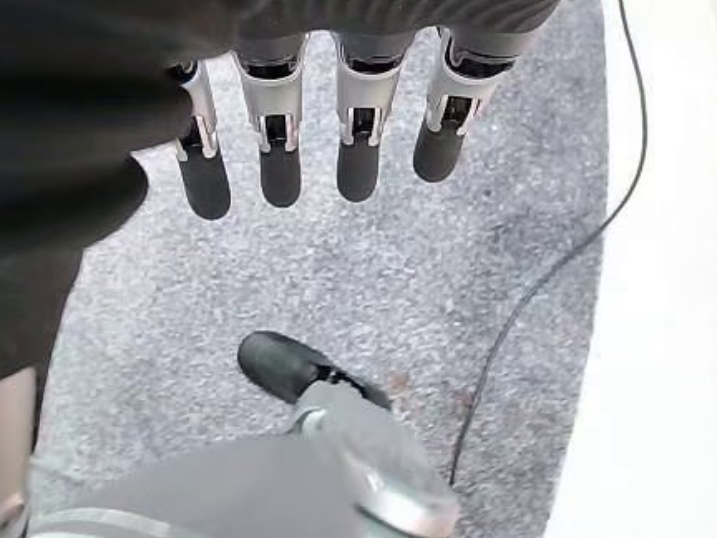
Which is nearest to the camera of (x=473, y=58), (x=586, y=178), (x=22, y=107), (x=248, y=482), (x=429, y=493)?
(x=22, y=107)

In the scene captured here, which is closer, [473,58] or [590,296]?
[473,58]

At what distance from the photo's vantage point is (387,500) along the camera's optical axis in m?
0.257

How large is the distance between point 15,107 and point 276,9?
0.195ft

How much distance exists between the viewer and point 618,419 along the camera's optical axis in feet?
2.136

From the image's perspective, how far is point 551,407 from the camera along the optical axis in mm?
647

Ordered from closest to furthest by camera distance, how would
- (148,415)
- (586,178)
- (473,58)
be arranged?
(473,58) → (148,415) → (586,178)

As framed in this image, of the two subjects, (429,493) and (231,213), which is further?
(231,213)

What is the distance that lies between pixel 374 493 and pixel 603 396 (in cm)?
49.4

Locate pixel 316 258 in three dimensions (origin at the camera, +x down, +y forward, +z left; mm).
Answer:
(-12, 676, 54)

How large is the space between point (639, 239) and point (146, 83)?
0.765 meters

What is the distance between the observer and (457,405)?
637 mm

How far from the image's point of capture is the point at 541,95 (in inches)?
30.10

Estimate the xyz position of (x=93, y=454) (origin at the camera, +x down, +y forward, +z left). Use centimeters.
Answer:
(22.1, 58.7, 31.4)

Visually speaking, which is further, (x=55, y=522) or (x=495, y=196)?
(x=495, y=196)

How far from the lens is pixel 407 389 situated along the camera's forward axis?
638mm

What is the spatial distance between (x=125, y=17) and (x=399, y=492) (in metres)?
0.256

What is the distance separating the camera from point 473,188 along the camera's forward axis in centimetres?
71.9

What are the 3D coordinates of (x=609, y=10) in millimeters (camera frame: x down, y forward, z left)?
(-365, 814, -356)

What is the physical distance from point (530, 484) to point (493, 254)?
281 millimetres

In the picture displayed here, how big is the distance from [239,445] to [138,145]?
226 mm

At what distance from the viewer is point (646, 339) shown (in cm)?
68.3

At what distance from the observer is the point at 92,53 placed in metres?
0.051
